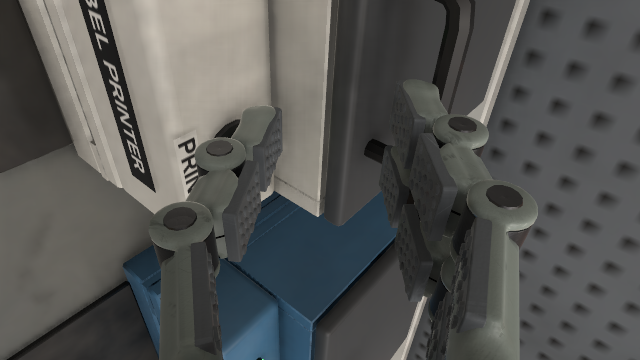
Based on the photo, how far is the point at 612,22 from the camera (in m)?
0.349

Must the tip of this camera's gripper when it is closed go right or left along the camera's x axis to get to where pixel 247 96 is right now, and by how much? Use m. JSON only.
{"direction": "left", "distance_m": 0.038}

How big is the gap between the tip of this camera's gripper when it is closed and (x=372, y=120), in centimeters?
5.9

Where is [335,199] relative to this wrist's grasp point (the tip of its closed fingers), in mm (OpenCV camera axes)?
(3, 22, 69)

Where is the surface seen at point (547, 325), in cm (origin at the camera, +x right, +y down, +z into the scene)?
(29.5, 18.9, 53.9)

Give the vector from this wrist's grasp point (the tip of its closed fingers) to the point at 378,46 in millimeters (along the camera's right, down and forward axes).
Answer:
(19, -43, 28)

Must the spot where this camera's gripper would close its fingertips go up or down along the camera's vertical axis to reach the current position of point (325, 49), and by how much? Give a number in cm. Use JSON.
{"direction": "up", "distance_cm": 4.2}

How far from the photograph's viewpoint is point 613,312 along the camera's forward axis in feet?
1.546

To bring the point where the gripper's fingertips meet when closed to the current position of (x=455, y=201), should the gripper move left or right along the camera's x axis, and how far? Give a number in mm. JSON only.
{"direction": "right", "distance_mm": 28}

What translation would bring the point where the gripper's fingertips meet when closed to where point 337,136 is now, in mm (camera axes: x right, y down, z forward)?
(3, -8, 46)

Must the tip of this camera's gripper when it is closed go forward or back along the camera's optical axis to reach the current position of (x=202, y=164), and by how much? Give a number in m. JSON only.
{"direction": "back", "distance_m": 0.026}

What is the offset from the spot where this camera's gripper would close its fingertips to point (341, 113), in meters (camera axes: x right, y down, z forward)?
(0.005, -0.017, 0.038)

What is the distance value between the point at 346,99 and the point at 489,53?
0.174 m

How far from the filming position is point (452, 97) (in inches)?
6.56

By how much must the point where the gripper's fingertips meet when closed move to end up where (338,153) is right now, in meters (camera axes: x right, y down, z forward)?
(0.004, 0.000, 0.051)

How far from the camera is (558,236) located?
471 millimetres

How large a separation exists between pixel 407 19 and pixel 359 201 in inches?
3.79

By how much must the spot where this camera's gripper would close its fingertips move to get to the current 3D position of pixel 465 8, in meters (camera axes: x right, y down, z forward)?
(0.046, -0.047, -0.001)

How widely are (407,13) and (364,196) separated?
9.7 centimetres

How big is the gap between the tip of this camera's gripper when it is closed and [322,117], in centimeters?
5.0
